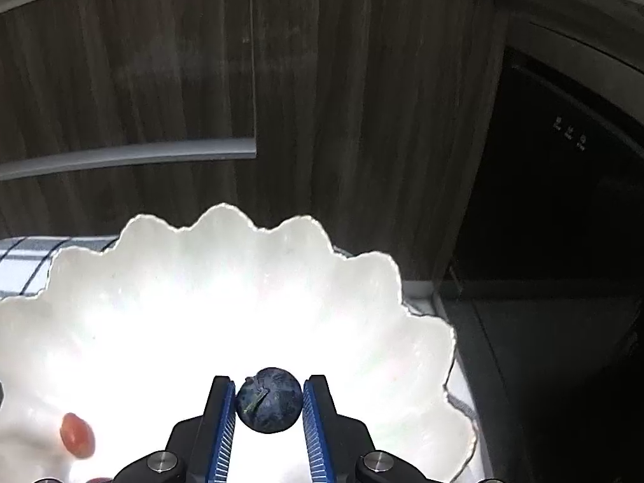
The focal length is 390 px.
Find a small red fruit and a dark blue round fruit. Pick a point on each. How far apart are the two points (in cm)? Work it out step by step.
Small red fruit: at (76, 435), depth ≈ 20.6 cm
Dark blue round fruit: at (268, 400), depth ≈ 11.4 cm
Offset across the image ≈ 13.1 cm
Depth offset = 20.6 − 11.4 = 9.2 cm
Straight-line distance = √(offset across the image² + depth offset²) = √(13.1² + 9.2²) = 16.0 cm
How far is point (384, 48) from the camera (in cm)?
51.9
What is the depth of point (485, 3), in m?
0.437
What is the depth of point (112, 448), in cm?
21.6
